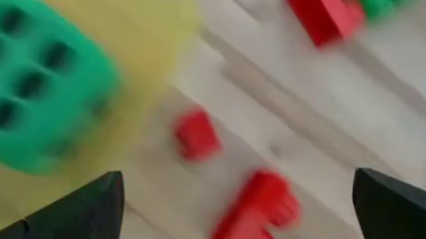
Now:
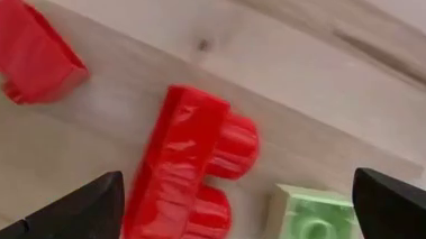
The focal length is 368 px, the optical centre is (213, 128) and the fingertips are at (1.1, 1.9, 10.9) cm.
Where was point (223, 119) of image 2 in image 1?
[283, 191]
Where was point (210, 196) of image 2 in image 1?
[266, 235]
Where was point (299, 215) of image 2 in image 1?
out of view
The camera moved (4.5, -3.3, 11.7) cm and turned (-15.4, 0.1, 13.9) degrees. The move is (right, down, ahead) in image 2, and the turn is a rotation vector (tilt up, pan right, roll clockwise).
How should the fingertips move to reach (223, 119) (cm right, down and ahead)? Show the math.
Same point in image 1: (283, 191)
Lens distortion: small
With the camera's turn undone = (283, 191) rotated by (15.4, -0.1, -13.9) degrees = (283, 74)
Disparity in x = 283 - 223 = 60 px
Pixels from centre = 283 - 213 = 70 px
Depth = (focal length * move right - pixels from centre * move ahead) / disparity = (368 * 4.5 - 70 * 11.7) / 60 = (1656 - 819) / 60 = 837 / 60 = 13.9 cm
Right of the camera = (x - centre x) * depth / focal length = (223 - 213) * 13.9 / 368 = 0.4 cm
Down from the camera = (y - centre y) * depth / focal length = (119 - 128) * 13.9 / 368 = -0.3 cm
From the fingertips = (right, down, depth) - fingertips = (0.4, -0.3, 13.9) - (1.1, 1.9, 10.9) = (-0.7, -2.2, 3.0) cm
Between the fingers? no
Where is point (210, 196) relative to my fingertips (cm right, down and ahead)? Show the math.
Same point in image 1: (266, 235)
Lens distortion: small
With the camera's turn undone = (266, 235) rotated by (15.4, -0.1, -13.9) degrees = (275, 119)
Disparity in y = 119 - 196 = -77 px
Pixels from centre = 119 - 128 = -9 px
Depth = (focal length * move down - pixels from centre * move ahead) / disparity = (368 * (-3.3) - (-9) * 11.7) / (-77) = (-1214.4 - (-105.3)) / (-77) = -1109.1 / (-77) = 14.4 cm
Right of the camera = (x - centre x) * depth / focal length = (210 - 213) * 14.4 / 368 = -0.1 cm
Down from the camera = (y - centre y) * depth / focal length = (196 - 128) * 14.4 / 368 = 2.7 cm
From the fingertips = (right, down, depth) - fingertips = (-0.1, 2.7, 14.4) - (1.1, 1.9, 10.9) = (-1.2, 0.8, 3.5) cm
Between the fingers? no
